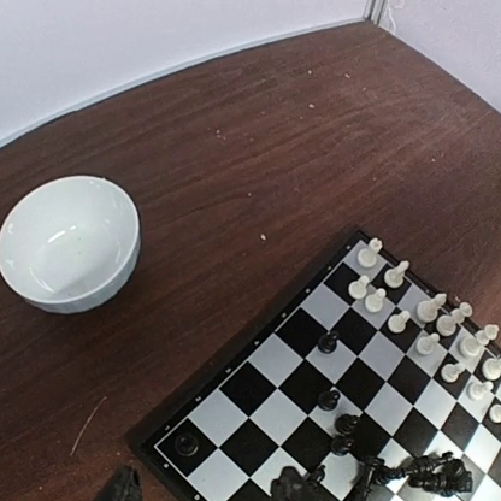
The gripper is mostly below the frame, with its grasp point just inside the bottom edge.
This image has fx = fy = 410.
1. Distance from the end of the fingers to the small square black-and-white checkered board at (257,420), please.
My estimate: 20.0 centimeters.
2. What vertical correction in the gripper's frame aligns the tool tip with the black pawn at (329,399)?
The TCP, moving up or down in the end effector's frame to center on the black pawn at (329,399), needs to go 10.8 centimeters down.
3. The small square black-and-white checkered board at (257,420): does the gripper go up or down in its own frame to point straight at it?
Move the gripper down.
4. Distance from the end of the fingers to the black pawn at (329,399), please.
My estimate: 20.7 centimeters.
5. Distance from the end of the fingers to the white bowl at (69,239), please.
My estimate: 29.7 centimeters.
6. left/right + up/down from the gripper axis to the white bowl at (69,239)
The gripper should go 12.3 centimeters left and 2.8 centimeters down.
